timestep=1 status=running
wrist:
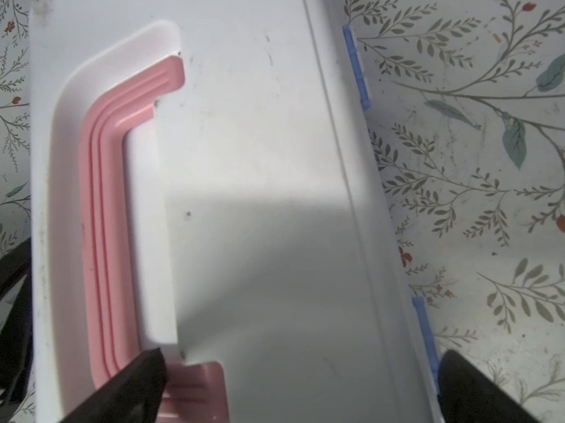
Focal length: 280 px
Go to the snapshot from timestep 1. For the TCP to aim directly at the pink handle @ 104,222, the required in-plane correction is eight centimetres left and three centimetres up.
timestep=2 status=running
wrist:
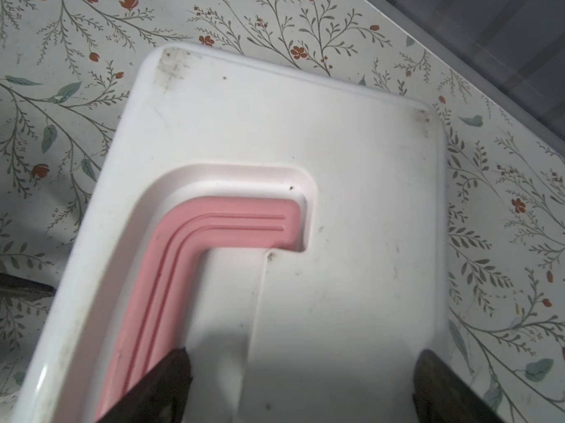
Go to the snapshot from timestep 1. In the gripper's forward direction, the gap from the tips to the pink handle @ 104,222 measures four centimetres.
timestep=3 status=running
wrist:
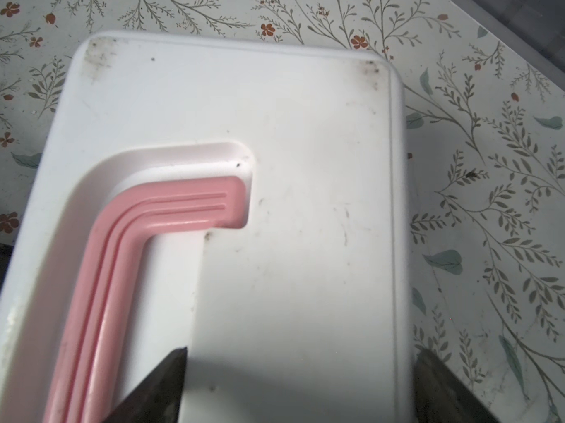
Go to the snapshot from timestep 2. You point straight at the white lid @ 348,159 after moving two centimetres right and five centimetres up.
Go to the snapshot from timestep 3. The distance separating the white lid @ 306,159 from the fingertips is seven centimetres.
